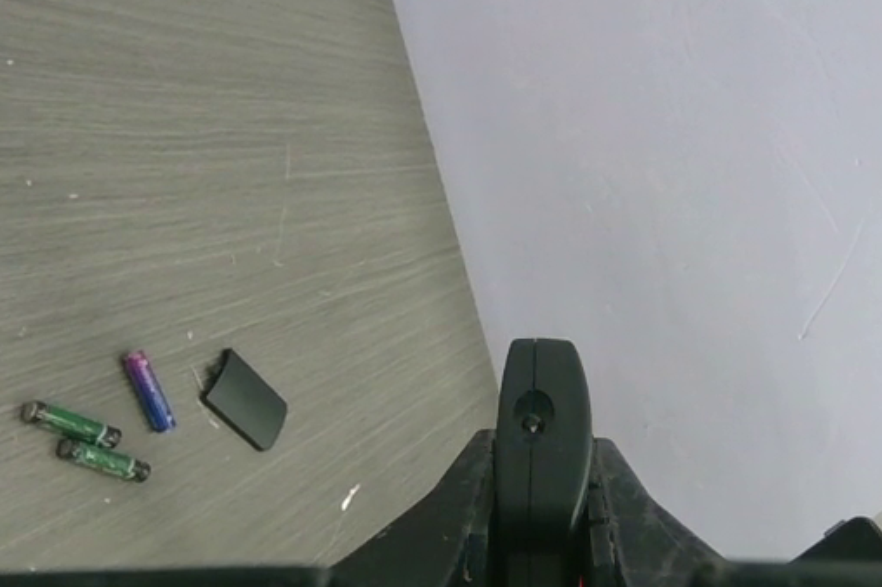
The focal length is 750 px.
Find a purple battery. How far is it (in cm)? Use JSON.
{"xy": [136, 362], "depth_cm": 37.5}
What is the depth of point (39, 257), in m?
0.344
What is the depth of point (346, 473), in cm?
52.7
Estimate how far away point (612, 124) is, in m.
0.717
